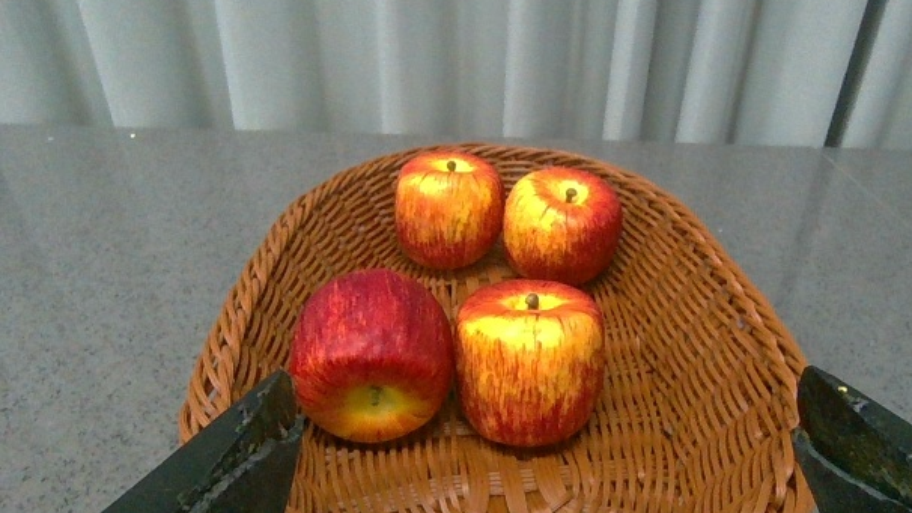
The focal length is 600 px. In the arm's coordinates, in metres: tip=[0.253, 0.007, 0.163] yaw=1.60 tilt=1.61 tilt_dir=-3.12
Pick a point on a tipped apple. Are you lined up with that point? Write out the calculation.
Tipped apple: at (372, 355)
Where the gripper would land if it went straight down: below the picture
Error right in the picture ≈ -0.047 m
Error up in the picture ≈ 0.104 m
Picture right, in the arm's axes = (cos(yaw), sin(yaw)) = (cos(1.60), sin(1.60)) = (-0.029, 1.000)
Picture up, in the arm's axes = (-sin(yaw), cos(yaw)) = (-1.000, -0.029)
Move = error right * picture right + error up * picture up = -0.047 * (-0.029, 1.000) + 0.104 * (-1.000, -0.029) = (-0.103, -0.050) m
Goal = tip + move = (0.253, 0.007) + (-0.103, -0.050) = (0.150, -0.043) m
Distance to move = sqrt((-0.103)^2 + (-0.050)^2) = 0.114 m
Lined up (within 0.02 m)? 0.114 >= 0.02, so no
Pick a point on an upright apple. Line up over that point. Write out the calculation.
Upright apple: at (530, 360)
Where the gripper would land if it went straight down: below the picture
Error right in the picture ≈ 0.013 m
Error up in the picture ≈ 0.110 m
Picture right, in the arm's axes = (cos(yaw), sin(yaw)) = (cos(1.60), sin(1.60)) = (-0.029, 1.000)
Picture up, in the arm's axes = (-sin(yaw), cos(yaw)) = (-1.000, -0.029)
Move = error right * picture right + error up * picture up = 0.013 * (-0.029, 1.000) + 0.110 * (-1.000, -0.029) = (-0.110, 0.010) m
Goal = tip + move = (0.253, 0.007) + (-0.110, 0.010) = (0.143, 0.017) m
Distance to move = sqrt((-0.110)^2 + 0.010^2) = 0.110 m
Lined up before the move (within 0.02 m)? 0.110 >= 0.02, so no
